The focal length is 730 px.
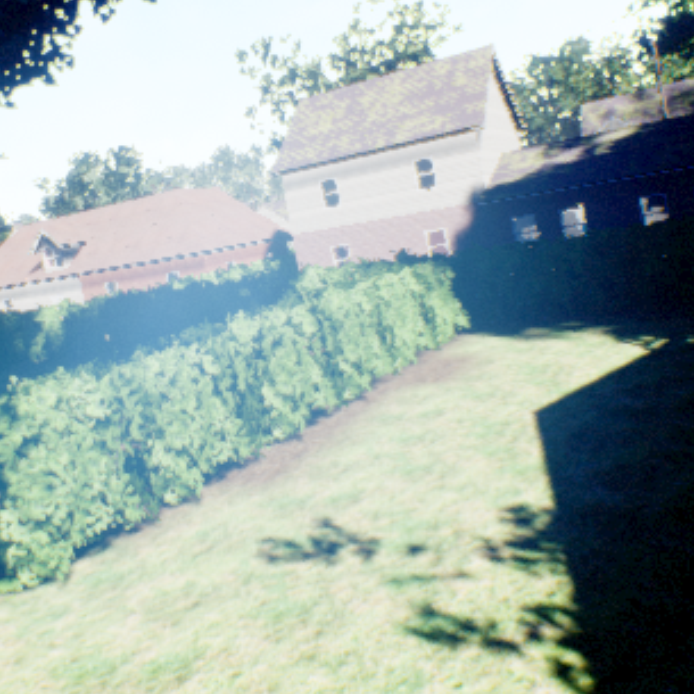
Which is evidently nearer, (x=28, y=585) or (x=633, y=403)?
(x=28, y=585)

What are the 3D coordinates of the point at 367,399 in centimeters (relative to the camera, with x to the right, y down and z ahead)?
(33, 101, 1572)

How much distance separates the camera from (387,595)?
7.81 metres

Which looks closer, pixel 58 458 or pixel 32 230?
pixel 58 458

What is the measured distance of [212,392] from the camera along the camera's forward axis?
38.2 feet

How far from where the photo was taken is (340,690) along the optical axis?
6389 millimetres

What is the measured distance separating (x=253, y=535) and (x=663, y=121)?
33243 millimetres

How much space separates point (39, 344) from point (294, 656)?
2745 centimetres

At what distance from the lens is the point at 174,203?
46.2 meters

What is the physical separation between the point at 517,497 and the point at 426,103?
100 feet

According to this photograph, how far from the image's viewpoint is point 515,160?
37.4m

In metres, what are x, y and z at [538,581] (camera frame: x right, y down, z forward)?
(1.72, 2.16, 7.81)

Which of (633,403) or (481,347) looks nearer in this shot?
(633,403)

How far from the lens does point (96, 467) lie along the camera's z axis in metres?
9.31

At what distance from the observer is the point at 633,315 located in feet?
67.9

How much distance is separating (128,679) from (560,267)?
16.8 meters

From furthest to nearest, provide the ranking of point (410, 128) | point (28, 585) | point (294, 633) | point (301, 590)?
1. point (410, 128)
2. point (28, 585)
3. point (301, 590)
4. point (294, 633)

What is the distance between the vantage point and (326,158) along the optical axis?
37.3m

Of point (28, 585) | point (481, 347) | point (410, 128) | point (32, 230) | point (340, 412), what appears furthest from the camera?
point (32, 230)

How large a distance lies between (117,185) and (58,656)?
57231 millimetres

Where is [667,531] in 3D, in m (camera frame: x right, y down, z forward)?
(3.16, 1.80, 8.56)

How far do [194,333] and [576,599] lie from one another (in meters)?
7.30

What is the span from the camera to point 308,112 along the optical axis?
1620 inches
